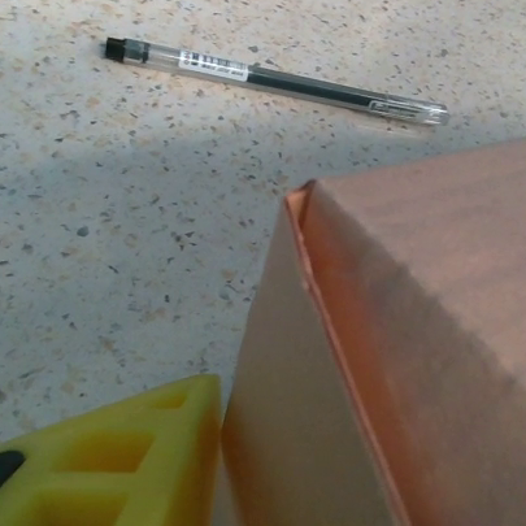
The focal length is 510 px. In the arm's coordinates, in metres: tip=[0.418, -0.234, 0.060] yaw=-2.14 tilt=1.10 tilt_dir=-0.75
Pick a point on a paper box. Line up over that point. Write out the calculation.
Paper box: pixel (468, 334)
Spot straight below the gripper: (279, 401)
Offset right in the picture ≈ 0.004 m
Offset up in the picture ≈ -0.003 m
Picture right, in the arm's axes = (cos(yaw), sin(yaw)) = (cos(-2.14), sin(-2.14)) = (-0.539, -0.842)
Picture up, in the arm's axes = (-sin(yaw), cos(yaw)) = (0.842, -0.539)
Move = offset right × picture right + offset up × picture up = 0.004 × (-0.539, -0.842) + (-0.003) × (0.842, -0.539) = (-0.005, -0.002) m
Target = tip + move = (0.418, -0.234) + (-0.005, -0.002) = (0.413, -0.236) m
Distance to move = √((-0.005)² + (-0.002)²) = 0.005 m
Lined up already (within 0.02 m)? 0.005 < 0.02, so yes
